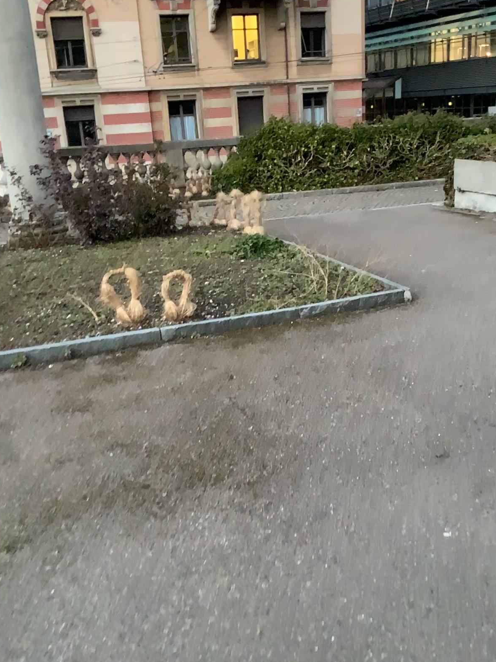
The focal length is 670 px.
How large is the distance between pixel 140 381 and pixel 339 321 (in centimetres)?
141

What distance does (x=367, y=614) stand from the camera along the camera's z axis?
197cm

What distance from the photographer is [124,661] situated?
189cm

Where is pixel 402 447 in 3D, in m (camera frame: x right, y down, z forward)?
(0.65, 0.49, 2.83)

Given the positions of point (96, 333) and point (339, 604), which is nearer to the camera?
point (339, 604)

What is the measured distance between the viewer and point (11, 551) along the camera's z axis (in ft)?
7.83

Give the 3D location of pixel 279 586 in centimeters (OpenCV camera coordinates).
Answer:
(10, 80, 211)

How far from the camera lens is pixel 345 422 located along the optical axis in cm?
309

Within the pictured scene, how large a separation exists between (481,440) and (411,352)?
3.40ft

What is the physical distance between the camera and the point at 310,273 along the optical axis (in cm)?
470

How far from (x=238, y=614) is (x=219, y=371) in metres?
1.87

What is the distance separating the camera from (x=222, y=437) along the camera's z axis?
120 inches

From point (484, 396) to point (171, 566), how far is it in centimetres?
175

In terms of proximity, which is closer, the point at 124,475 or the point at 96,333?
the point at 124,475

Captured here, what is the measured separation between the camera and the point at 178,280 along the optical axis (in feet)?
15.0

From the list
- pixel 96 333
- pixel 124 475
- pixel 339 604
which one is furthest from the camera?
pixel 96 333

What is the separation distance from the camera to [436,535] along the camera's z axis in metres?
2.27

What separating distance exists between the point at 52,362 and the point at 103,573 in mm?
2076

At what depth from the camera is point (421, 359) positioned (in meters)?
3.70

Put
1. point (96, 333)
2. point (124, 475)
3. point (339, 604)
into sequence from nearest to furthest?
point (339, 604), point (124, 475), point (96, 333)

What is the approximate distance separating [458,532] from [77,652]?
4.16 ft

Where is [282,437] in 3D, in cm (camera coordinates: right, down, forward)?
(15, 48, 301)

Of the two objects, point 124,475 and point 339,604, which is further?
point 124,475
